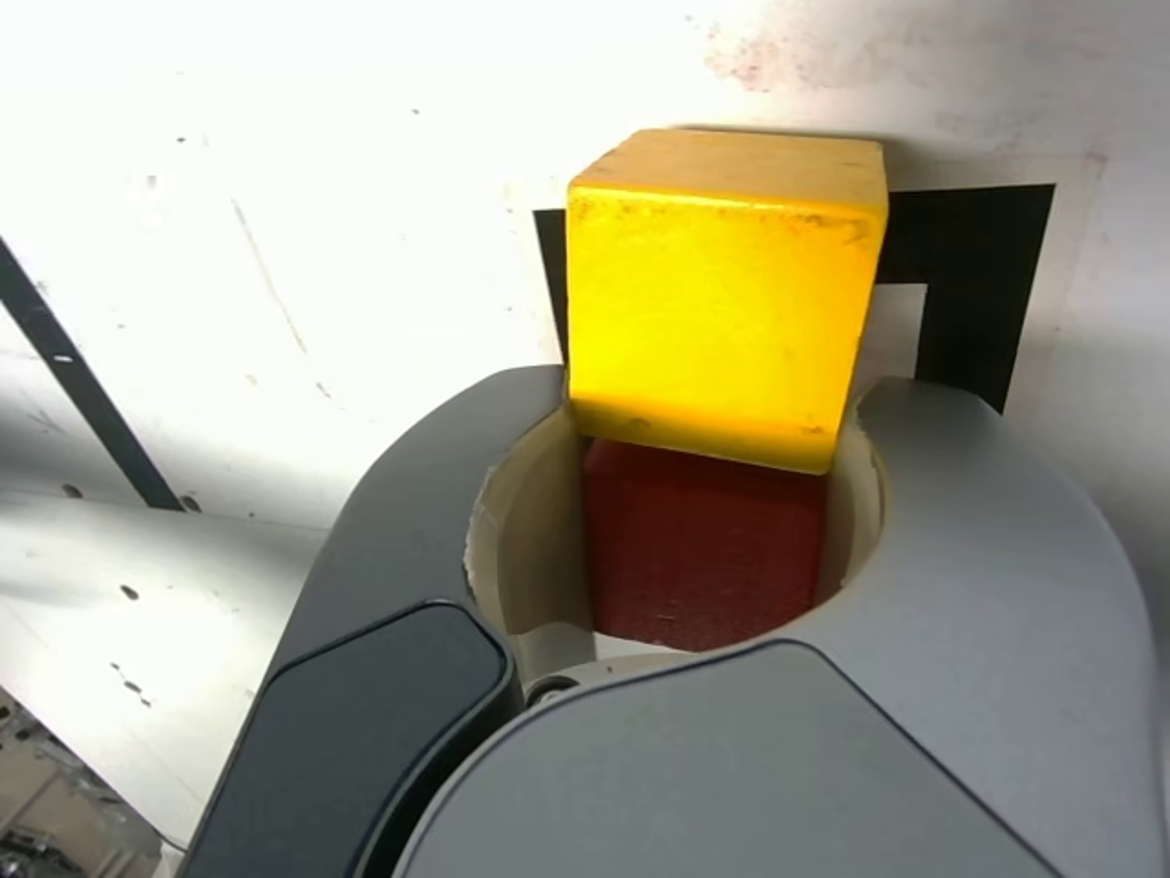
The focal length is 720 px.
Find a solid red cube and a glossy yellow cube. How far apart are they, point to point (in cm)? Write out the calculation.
Solid red cube: at (704, 542), depth ≈ 11.4 cm
Glossy yellow cube: at (715, 331), depth ≈ 9.8 cm
Gap across the image ≈ 3.1 cm
Depth gap = 11.4 − 9.8 = 1.6 cm
Straight-line distance = √(gap across the image² + depth gap²) = √(3.1² + 1.6²) = 3.5 cm
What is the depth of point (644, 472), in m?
0.114
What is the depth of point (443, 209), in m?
0.160
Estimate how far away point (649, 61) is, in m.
0.129
